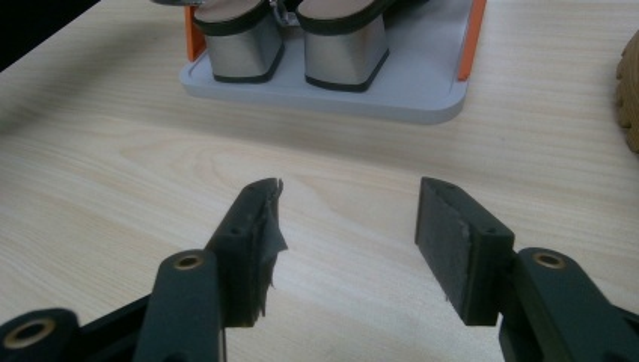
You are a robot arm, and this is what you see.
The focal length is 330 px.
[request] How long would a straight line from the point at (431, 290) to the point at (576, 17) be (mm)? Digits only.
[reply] 243
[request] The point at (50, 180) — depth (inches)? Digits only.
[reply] 10
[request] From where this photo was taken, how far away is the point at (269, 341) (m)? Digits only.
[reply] 0.15
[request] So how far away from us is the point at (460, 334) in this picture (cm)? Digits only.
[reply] 14
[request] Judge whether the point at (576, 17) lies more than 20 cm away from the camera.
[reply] yes
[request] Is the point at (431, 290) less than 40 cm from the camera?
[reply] yes
